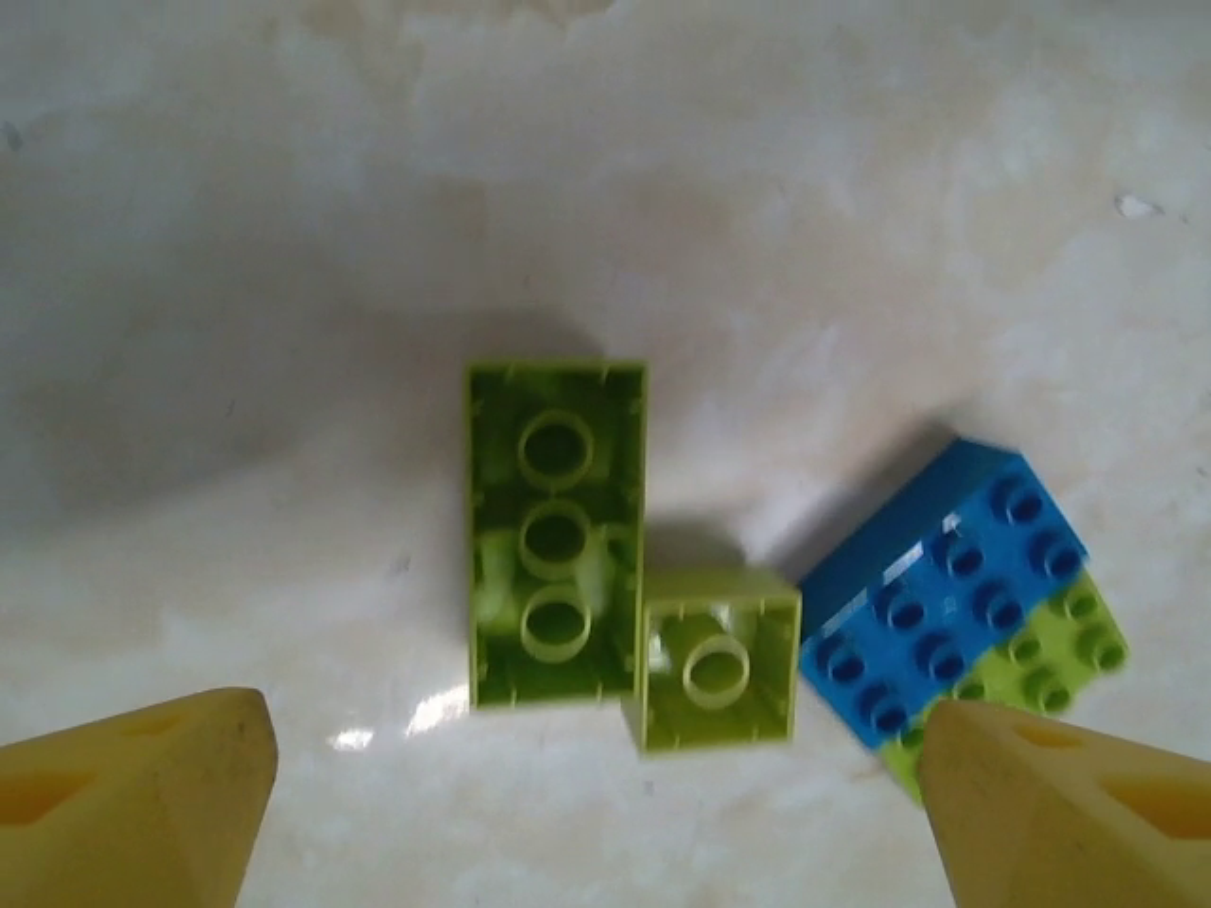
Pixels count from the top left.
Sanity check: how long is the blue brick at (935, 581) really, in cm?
About 6.1 cm
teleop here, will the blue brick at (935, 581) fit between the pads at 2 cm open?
No
